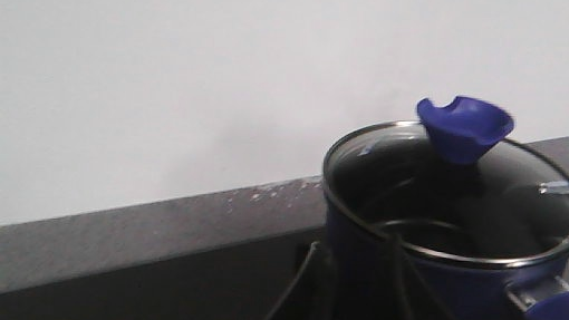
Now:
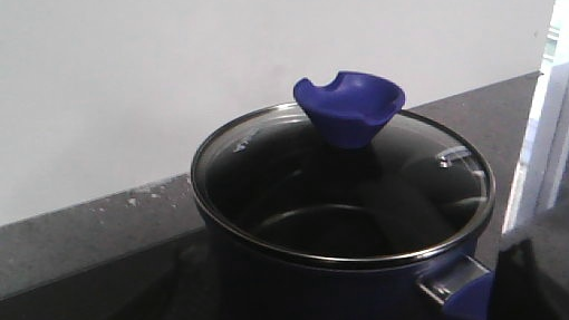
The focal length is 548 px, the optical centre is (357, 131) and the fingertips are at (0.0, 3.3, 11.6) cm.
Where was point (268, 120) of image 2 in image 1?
[387, 134]
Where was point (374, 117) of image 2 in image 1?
[485, 138]
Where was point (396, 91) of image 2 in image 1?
[507, 118]
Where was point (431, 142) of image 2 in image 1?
[533, 172]
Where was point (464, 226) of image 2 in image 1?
[555, 247]
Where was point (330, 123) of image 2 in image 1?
[445, 138]
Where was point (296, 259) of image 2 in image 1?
[404, 249]
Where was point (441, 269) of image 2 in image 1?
[529, 281]
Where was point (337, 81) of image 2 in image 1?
[454, 104]
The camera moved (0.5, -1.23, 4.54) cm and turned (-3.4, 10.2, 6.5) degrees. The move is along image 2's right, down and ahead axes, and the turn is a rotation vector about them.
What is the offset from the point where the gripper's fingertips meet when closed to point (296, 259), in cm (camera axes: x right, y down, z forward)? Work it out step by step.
Match in image 1: (404, 249)
Lens distortion: small
With the camera's turn undone = (404, 249) rotated by (3.4, -10.2, -6.5) degrees = (317, 215)
Shift in y = 215 − 259 = -44 px
Pixels from centre = 215 − 131 = 84 px
Depth = (focal length × move down − pixels from centre × move ahead) ÷ shift = (548 × (-1.23) − 84 × 4.54) ÷ (-44) = (-674.04 − 381.36) ÷ (-44) = -1055.4 ÷ (-44) = 24.0 cm
Right of the camera = (x − centre x) × depth ÷ focal length = (296 − 357) × 24.0 ÷ 548 = -2.7 cm
Down from the camera = (y − centre y) × depth ÷ focal length = (259 − 131) × 24.0 ÷ 548 = 5.6 cm
From the fingertips = (right, down, depth) − fingertips = (-2.7, 5.6, 24.0) − (0.0, 3.3, 11.6) = (-2.7, 2.3, 12.4) cm
Between the fingers? no
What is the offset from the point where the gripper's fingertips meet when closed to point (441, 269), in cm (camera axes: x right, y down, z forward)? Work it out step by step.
Match in image 1: (529, 281)
Lens distortion: small
With the camera's turn undone = (529, 281) rotated by (3.4, -10.2, -6.5) degrees = (438, 227)
Shift in y = 227 − 269 = -42 px
Pixels from centre = 227 − 131 = 96 px
Depth = (focal length × move down − pixels from centre × move ahead) ÷ shift = (548 × (-1.23) − 96 × 4.54) ÷ (-42) = (-674.04 − 435.84) ÷ (-42) = -1109.88 ÷ (-42) = 26.4 cm
Right of the camera = (x − centre x) × depth ÷ focal length = (441 − 357) × 26.4 ÷ 548 = 4.0 cm
Down from the camera = (y − centre y) × depth ÷ focal length = (269 − 131) × 26.4 ÷ 548 = 6.6 cm
From the fingertips = (right, down, depth) − fingertips = (4.0, 6.6, 26.4) − (0.0, 3.3, 11.6) = (4.0, 3.3, 14.8) cm
Between the fingers? no
